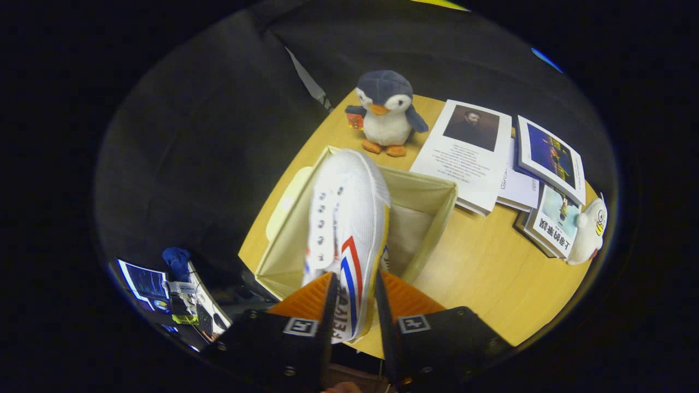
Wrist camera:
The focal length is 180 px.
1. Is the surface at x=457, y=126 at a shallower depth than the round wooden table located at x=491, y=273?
no
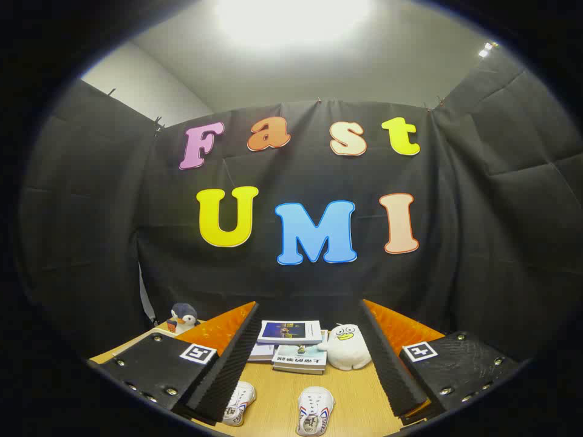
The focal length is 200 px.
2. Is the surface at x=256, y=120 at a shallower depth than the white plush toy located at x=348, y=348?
no
